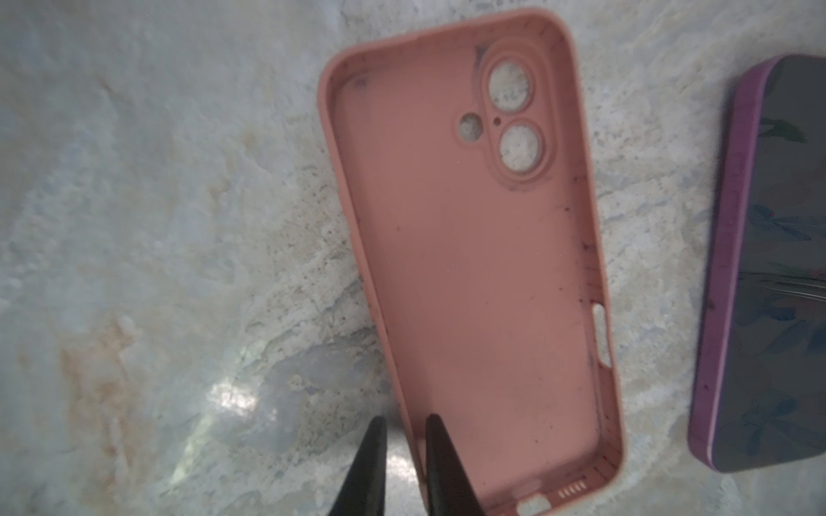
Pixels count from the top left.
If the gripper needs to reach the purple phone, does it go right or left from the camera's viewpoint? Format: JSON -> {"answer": "right"}
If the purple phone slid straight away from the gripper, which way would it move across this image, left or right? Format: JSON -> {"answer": "right"}
